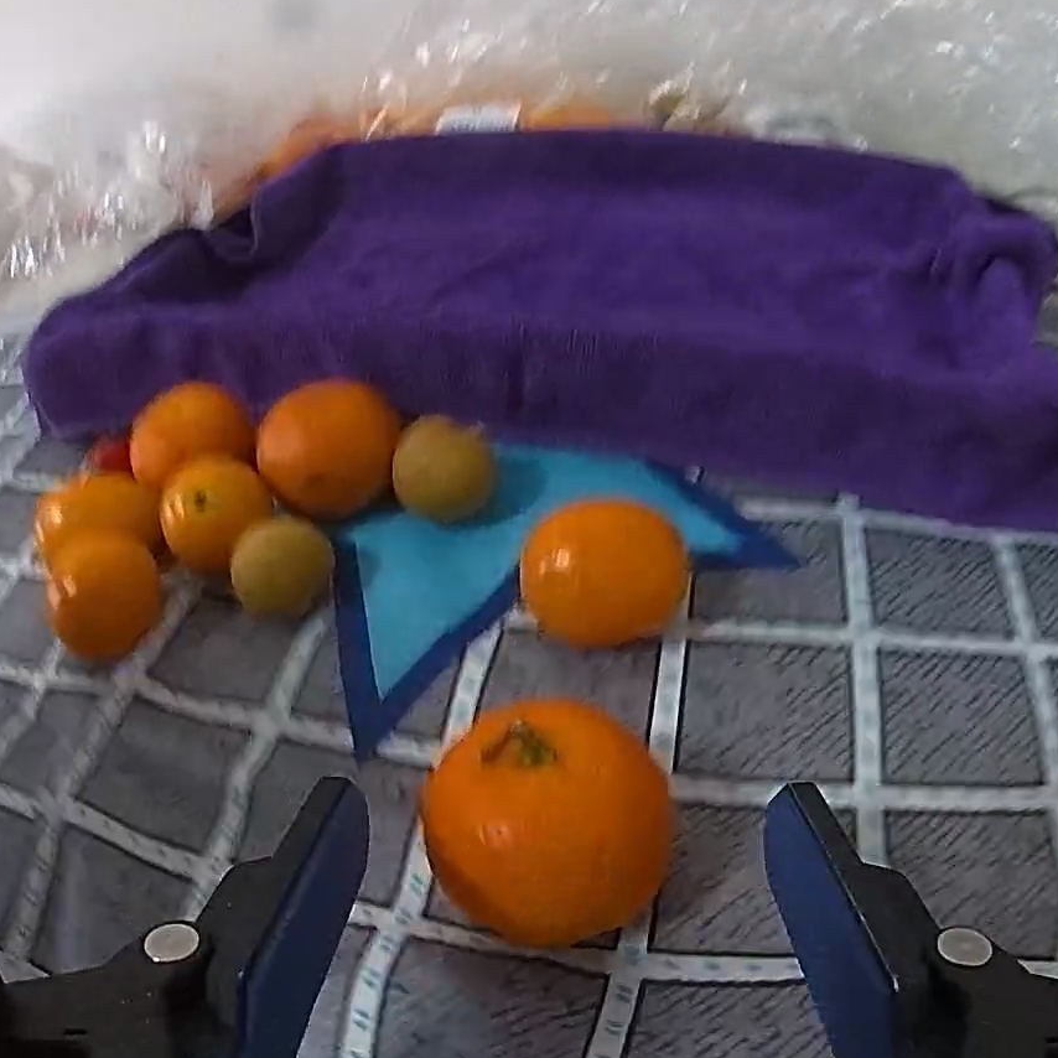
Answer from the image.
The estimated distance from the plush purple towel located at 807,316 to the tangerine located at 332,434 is 16.3 centimeters.
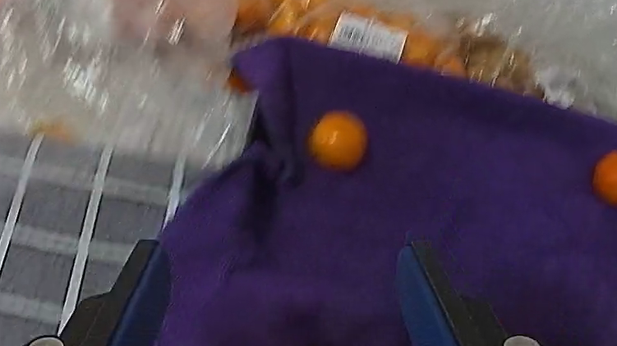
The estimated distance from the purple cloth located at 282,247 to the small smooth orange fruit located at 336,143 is 7.3 centimeters.
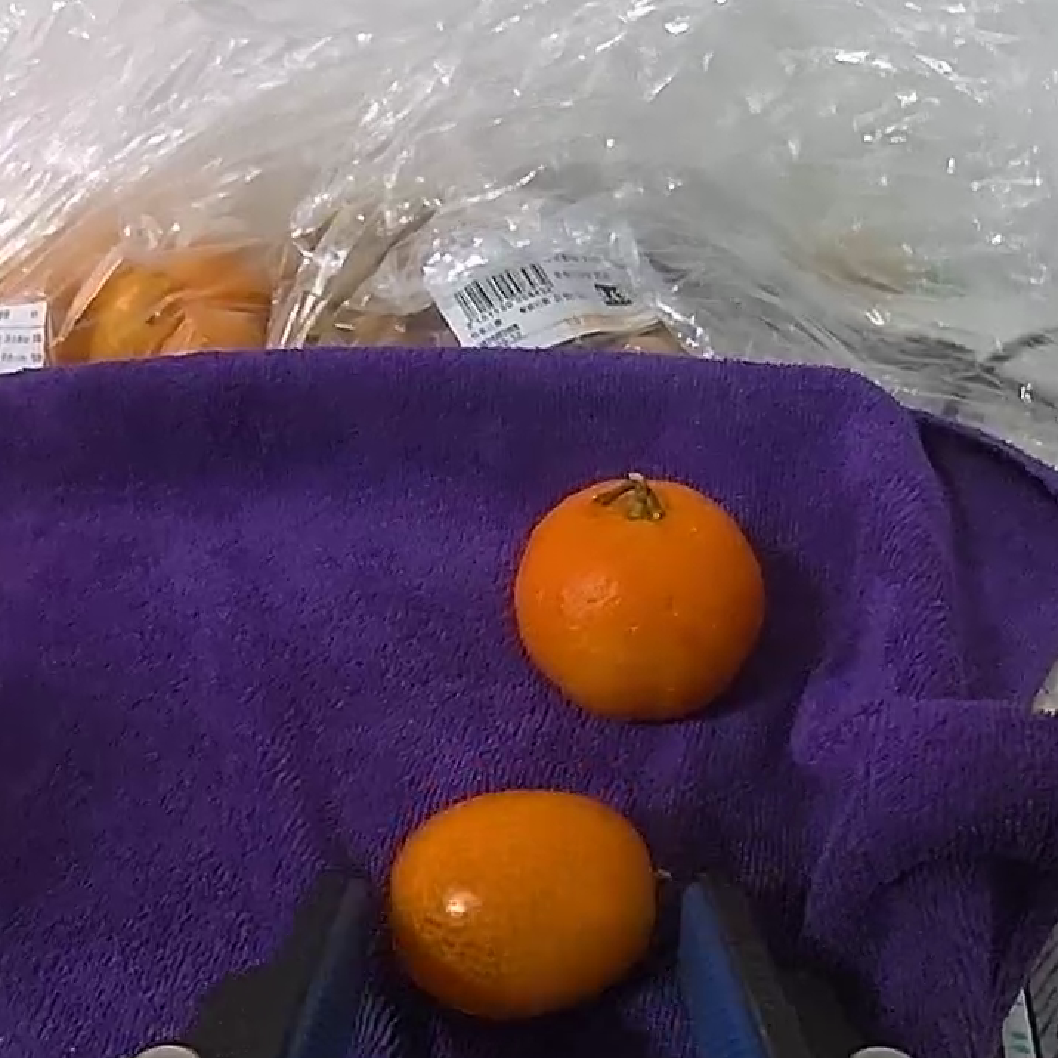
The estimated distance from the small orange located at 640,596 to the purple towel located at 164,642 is 10.4 centimeters.
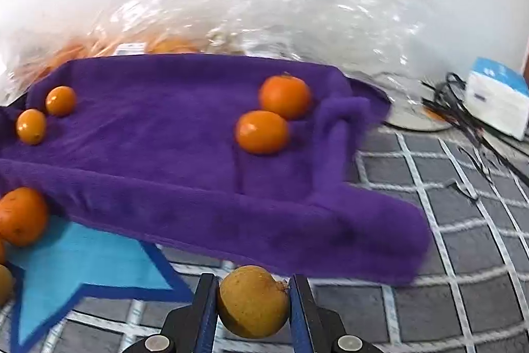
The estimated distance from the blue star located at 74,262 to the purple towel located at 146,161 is 9.2 centimeters.
